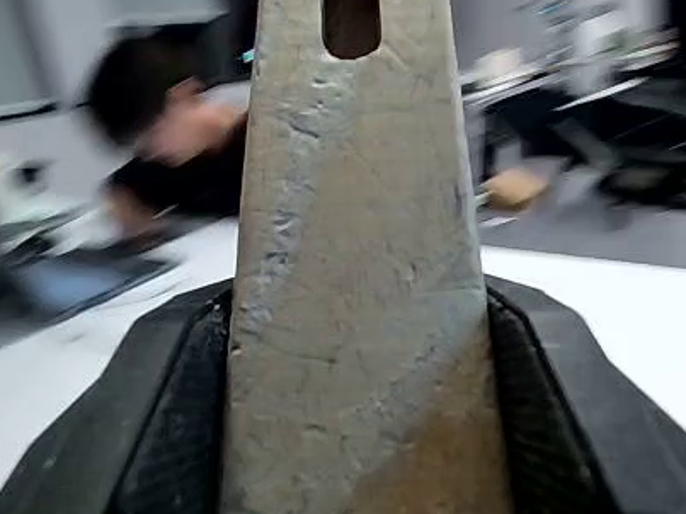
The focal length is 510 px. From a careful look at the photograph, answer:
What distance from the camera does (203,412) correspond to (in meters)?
0.068

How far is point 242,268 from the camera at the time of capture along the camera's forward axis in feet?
0.259

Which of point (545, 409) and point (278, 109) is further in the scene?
point (278, 109)

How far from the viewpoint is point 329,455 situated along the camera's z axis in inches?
2.72

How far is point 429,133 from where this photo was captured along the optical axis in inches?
3.33

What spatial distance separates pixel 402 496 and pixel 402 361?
0.057 ft

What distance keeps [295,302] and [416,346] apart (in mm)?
19

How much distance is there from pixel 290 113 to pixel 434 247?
0.033 m

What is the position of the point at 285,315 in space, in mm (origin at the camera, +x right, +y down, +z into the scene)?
(-9, 9, 76)

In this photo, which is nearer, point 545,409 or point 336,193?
point 545,409

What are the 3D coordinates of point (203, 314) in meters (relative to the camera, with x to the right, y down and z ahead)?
(-0.020, 0.008, 0.074)

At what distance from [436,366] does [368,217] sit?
25 millimetres

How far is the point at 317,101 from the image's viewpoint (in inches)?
3.42

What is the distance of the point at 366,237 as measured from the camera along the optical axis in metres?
0.080

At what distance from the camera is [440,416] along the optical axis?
0.232ft

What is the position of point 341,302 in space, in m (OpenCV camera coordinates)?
(0.000, 0.007, 0.076)

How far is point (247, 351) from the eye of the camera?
74mm

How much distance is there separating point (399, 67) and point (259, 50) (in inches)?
0.98

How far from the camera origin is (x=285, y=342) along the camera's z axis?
7.4 cm

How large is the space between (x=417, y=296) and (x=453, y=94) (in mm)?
36
